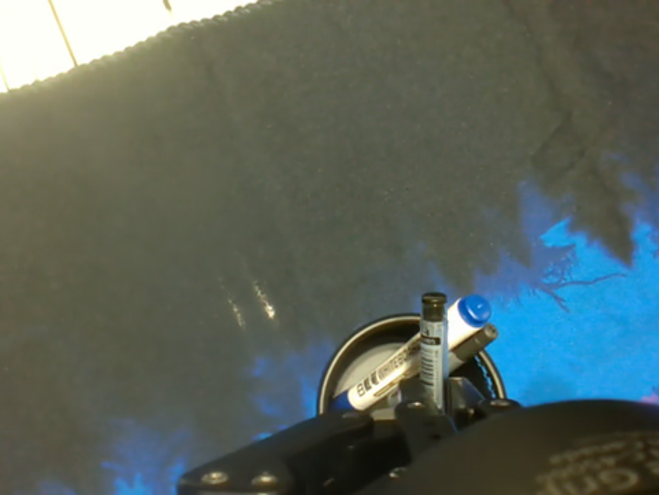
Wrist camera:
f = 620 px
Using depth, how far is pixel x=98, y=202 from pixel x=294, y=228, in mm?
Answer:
roughly 126 mm
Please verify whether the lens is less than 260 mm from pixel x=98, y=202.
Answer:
no
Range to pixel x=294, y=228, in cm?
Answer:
roughly 40.2 cm
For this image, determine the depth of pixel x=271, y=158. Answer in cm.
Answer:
roughly 41.0 cm
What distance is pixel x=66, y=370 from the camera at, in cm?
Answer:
roughly 37.9 cm
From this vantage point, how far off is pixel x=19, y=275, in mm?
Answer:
roughly 387 mm
